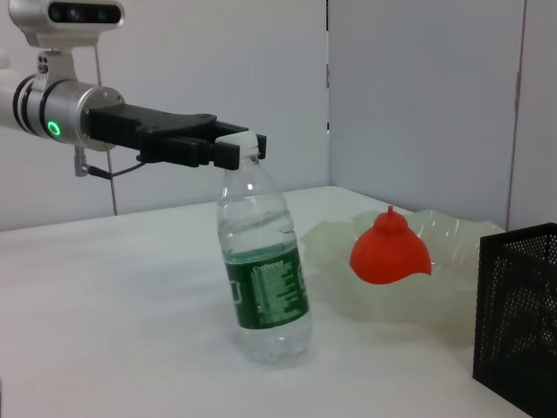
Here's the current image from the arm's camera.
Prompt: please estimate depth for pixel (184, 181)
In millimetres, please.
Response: Around 946 mm.

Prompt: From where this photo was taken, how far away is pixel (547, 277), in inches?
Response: Around 13.1 in.

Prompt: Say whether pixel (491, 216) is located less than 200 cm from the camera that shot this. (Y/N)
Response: Y.

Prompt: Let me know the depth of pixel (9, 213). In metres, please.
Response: Around 0.841 m.

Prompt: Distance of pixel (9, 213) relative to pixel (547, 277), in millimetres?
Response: Around 769 mm.

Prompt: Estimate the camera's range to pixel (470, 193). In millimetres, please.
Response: Around 757 mm.

